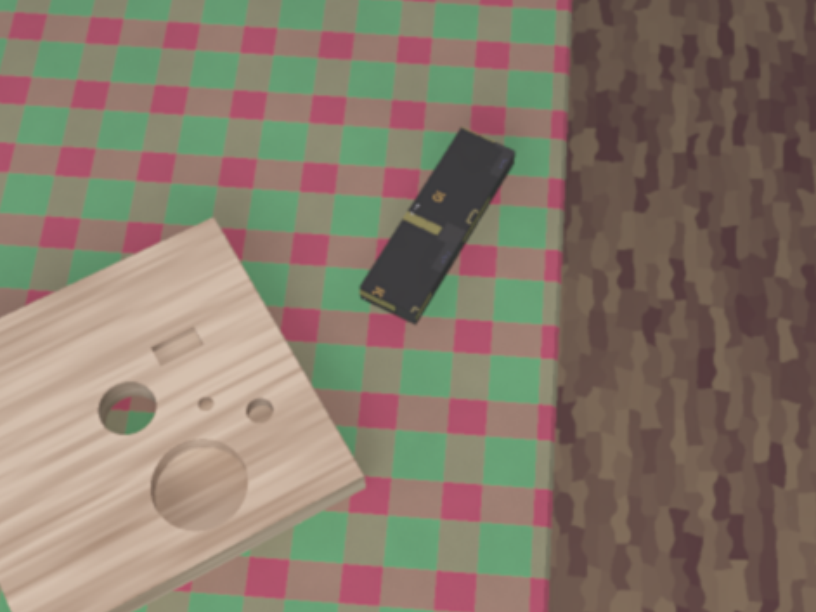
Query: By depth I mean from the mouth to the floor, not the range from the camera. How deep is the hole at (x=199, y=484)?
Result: About 10 mm
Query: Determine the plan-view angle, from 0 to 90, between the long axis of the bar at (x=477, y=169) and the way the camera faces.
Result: About 30°
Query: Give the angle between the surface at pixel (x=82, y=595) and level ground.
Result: About 0°
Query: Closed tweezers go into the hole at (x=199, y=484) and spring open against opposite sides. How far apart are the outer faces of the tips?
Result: About 38 mm
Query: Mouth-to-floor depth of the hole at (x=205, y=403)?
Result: About 4 mm
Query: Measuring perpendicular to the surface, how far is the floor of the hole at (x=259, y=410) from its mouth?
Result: About 8 mm
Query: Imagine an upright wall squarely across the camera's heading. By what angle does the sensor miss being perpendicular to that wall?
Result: About 27°
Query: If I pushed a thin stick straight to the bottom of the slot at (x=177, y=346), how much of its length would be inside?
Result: About 5 mm
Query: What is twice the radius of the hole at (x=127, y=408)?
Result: About 23 mm
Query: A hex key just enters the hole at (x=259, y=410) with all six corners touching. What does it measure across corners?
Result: About 11 mm
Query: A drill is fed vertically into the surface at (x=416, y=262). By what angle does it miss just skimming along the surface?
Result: About 90°
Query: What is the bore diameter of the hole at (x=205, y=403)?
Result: About 6 mm
